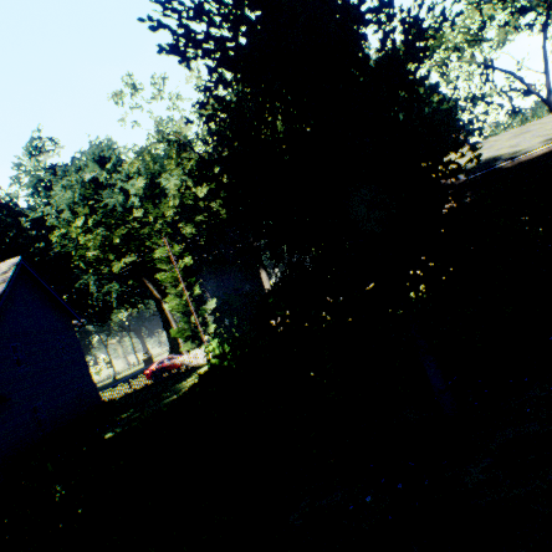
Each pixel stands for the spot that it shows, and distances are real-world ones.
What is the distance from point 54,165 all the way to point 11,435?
51.8 m

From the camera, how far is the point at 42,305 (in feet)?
90.9

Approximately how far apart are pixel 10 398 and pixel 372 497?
69.0 feet

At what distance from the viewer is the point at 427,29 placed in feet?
17.4

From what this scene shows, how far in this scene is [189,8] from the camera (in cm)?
527

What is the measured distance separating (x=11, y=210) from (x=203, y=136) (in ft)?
153

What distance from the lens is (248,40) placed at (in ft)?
18.8

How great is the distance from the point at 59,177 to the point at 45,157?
4113mm

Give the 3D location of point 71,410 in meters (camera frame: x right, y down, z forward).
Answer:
(-12.53, 8.22, 26.31)

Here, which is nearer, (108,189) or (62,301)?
(62,301)

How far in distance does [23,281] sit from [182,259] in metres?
30.9

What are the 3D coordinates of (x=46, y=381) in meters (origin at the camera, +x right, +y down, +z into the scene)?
(-13.34, 6.04, 24.94)

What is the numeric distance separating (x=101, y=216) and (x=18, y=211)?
39.0 ft

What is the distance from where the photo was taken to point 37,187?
61980 mm

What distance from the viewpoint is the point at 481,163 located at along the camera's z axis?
17.3m

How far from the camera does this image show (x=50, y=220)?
58103 mm

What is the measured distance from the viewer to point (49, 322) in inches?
1089

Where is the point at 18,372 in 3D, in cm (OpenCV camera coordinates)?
(-1362, 501, 2271)

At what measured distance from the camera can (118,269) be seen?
2243 inches
